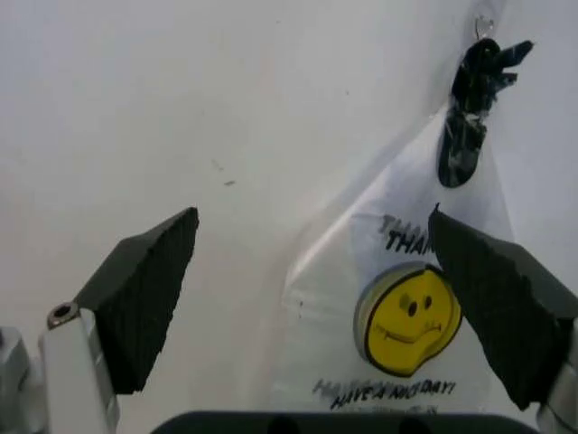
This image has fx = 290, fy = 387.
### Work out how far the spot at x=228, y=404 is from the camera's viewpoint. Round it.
Its depth is about 40 cm.

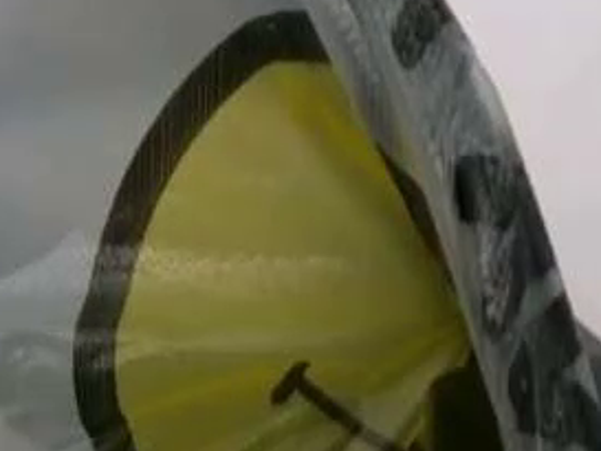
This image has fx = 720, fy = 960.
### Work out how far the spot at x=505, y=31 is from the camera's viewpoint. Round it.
Its depth is about 33 cm.

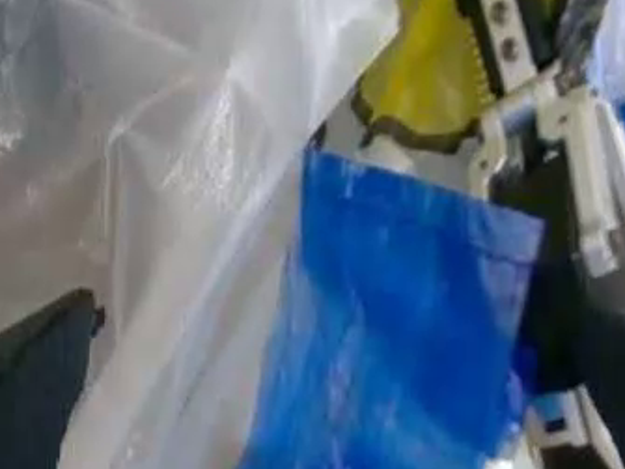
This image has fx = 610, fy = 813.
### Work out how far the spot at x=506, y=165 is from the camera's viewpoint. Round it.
Its depth is about 19 cm.

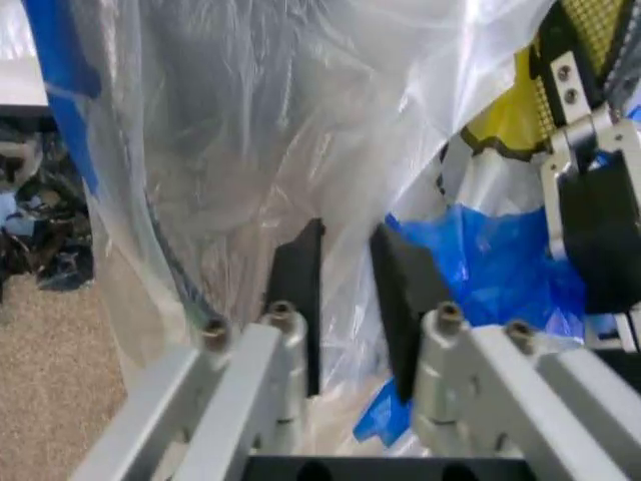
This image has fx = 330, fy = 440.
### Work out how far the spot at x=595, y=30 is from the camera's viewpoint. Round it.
Its depth is about 16 cm.

